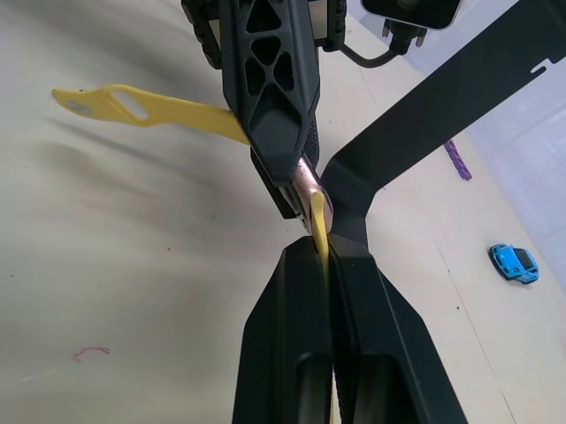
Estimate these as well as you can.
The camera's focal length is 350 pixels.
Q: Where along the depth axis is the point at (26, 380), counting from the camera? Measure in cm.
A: Around 10.1 cm.
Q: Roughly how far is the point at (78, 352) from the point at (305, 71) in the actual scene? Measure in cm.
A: Best guess: 11.4 cm.
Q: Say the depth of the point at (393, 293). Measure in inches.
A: 2.8 in.
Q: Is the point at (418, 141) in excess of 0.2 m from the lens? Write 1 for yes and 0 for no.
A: 1
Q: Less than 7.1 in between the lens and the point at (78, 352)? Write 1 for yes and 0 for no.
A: 1
